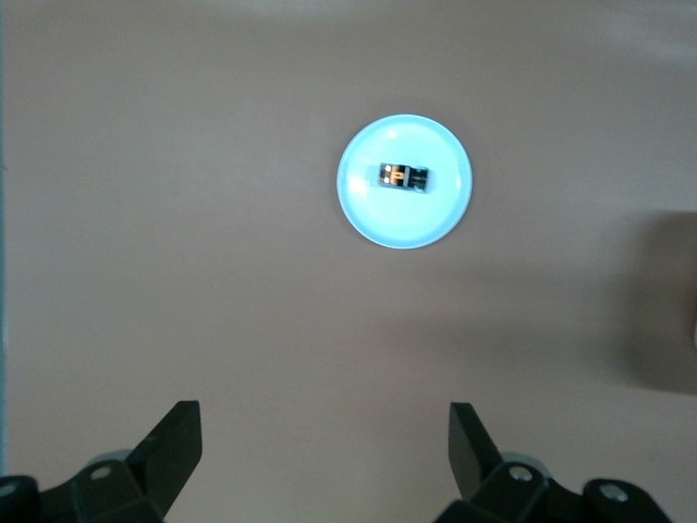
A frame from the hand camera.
### Grasp planning: width of the blue plate? (in mm) Answer in JSON.
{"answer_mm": 187}

